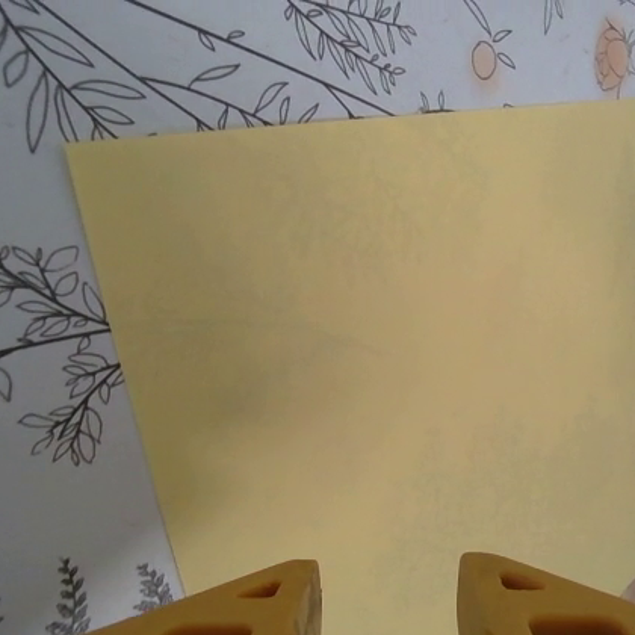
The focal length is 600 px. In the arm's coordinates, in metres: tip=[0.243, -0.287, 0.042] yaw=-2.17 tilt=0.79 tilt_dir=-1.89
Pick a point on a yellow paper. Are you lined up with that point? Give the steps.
Yellow paper: pixel (386, 324)
Spot straight below the gripper: (273, 514)
Error right in the picture: about 0.030 m
Error up in the picture: about 0.034 m
Picture right, in the arm's axes = (cos(yaw), sin(yaw)) = (cos(-2.17), sin(-2.17)) = (-0.564, -0.826)
Picture up, in the arm's axes = (-sin(yaw), cos(yaw)) = (0.826, -0.564)
Move = error right * picture right + error up * picture up = 0.030 * (-0.564, -0.826) + 0.034 * (0.826, -0.564) = (0.011, -0.044) m
New position = tip + move = (0.243, -0.287) + (0.011, -0.044) = (0.254, -0.331) m
Length of the move = sqrt(0.011^2 + (-0.044)^2) = 0.045 m
Lined up (within 0.02 m)? 0.045 >= 0.02, so no
